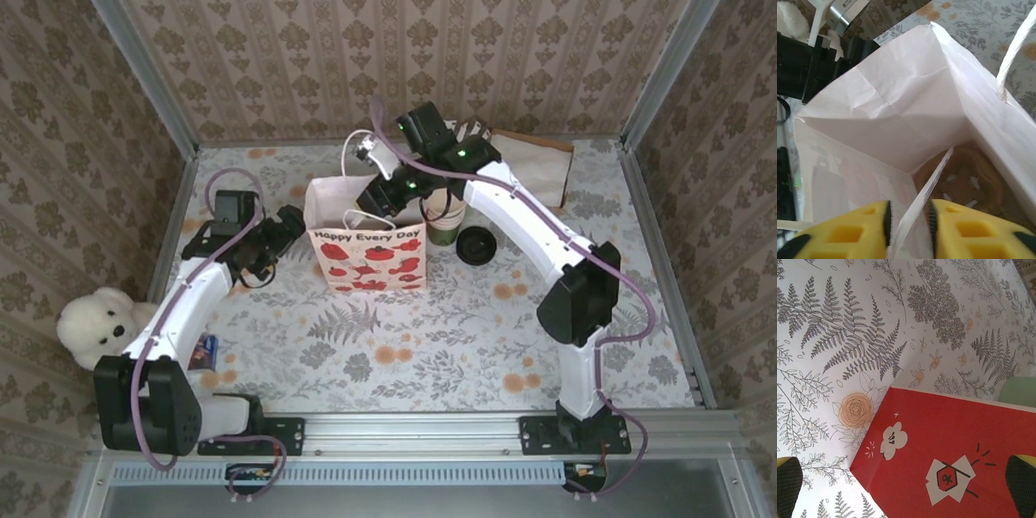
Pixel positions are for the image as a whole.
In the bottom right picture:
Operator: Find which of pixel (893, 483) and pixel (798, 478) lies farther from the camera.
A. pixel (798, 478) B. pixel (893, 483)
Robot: B. pixel (893, 483)
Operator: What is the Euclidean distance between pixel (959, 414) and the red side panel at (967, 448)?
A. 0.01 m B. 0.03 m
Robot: B. 0.03 m
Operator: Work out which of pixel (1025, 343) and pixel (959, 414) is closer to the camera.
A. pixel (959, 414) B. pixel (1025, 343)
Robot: A. pixel (959, 414)
